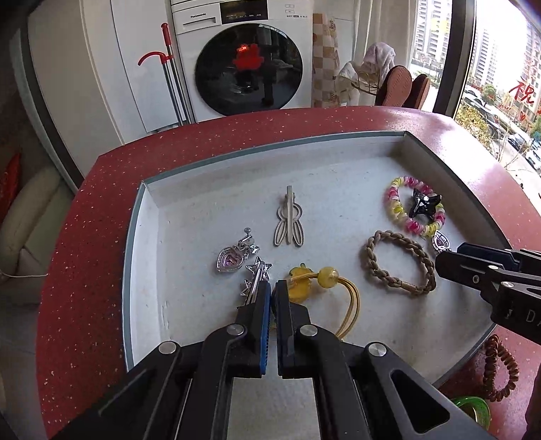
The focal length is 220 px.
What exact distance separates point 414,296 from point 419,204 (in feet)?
0.267

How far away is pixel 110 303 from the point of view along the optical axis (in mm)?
136

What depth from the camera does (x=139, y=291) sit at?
121mm

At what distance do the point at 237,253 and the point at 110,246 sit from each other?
0.140 metres

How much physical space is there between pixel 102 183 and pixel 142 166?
0.073 meters

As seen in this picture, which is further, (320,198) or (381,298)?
(320,198)

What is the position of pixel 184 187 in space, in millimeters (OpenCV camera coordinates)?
(-79, -30, 187)

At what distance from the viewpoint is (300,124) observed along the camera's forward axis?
0.290m

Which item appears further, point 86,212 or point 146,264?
point 86,212

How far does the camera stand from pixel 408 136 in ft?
0.679

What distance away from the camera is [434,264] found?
0.446ft

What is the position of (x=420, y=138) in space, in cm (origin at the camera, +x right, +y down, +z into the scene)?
(23.4, -13.1, 26.8)

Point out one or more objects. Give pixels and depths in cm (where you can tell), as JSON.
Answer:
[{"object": "green bangle", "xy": [473, 408]}, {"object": "grey tray", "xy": [138, 215], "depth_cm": 15.0}, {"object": "cream hair clip", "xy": [290, 219], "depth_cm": 17.1}, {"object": "brown coil hair tie", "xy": [498, 371]}, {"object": "yellow bead hair tie", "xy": [307, 283]}, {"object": "silver star clip", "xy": [256, 277]}]

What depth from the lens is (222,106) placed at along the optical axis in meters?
0.953

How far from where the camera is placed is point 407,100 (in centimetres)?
64.0

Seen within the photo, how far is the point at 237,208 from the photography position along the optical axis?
0.184 m

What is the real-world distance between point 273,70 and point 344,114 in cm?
76.3

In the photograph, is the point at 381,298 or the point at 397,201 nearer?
the point at 381,298
